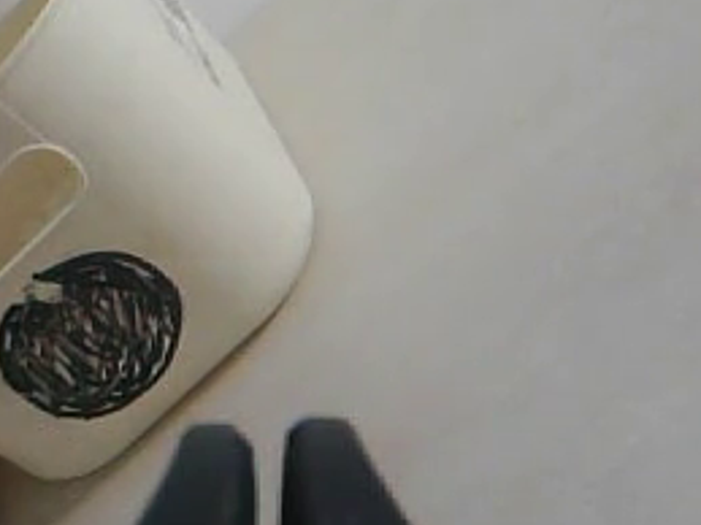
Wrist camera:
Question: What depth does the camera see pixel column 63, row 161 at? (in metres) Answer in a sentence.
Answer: The distance from the camera to pixel column 63, row 161 is 0.435 m.

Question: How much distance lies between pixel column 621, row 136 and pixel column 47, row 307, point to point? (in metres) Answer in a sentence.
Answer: Pixel column 621, row 136 and pixel column 47, row 307 sit about 0.202 m from each other.

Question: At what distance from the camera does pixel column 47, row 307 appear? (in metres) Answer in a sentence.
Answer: The distance between the lens and pixel column 47, row 307 is 0.460 m.

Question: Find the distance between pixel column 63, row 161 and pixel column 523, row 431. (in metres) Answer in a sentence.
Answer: The actual distance between pixel column 63, row 161 and pixel column 523, row 431 is close to 0.172 m.

